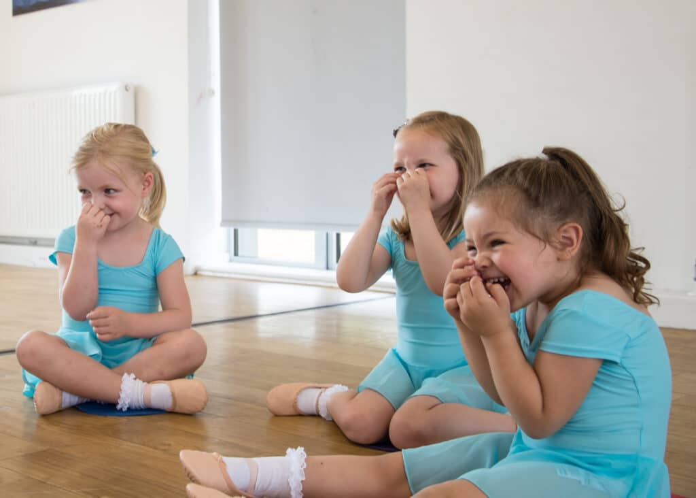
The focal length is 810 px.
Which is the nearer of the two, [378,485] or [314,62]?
[378,485]

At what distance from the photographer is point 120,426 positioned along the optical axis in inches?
58.2

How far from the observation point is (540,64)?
2.93 m

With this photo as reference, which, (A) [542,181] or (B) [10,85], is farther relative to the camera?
(B) [10,85]

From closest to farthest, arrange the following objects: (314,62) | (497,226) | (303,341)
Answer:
(497,226), (303,341), (314,62)

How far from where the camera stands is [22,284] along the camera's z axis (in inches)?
156

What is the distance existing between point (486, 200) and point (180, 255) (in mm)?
974

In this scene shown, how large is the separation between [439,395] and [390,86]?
2.32 metres

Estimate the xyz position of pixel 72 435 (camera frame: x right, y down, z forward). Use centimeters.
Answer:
(-49, 33, 142)

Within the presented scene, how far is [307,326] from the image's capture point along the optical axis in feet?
8.71

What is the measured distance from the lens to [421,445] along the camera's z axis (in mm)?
1358

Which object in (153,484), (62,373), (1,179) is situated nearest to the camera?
(153,484)

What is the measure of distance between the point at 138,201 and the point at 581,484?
116 cm

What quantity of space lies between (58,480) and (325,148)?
2.75 meters

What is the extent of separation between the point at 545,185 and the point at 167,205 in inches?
145

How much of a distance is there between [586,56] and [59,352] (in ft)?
6.77

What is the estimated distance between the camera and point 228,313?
2.95 meters

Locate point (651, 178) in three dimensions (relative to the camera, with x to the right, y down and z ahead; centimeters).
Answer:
(101, -24, 270)

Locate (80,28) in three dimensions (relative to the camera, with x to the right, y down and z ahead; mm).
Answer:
(-1556, -1283, 4691)

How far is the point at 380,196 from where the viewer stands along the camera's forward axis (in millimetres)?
1480

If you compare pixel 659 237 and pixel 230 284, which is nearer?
pixel 659 237

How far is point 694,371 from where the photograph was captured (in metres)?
1.98

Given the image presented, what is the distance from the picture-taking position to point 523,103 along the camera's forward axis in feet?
9.78
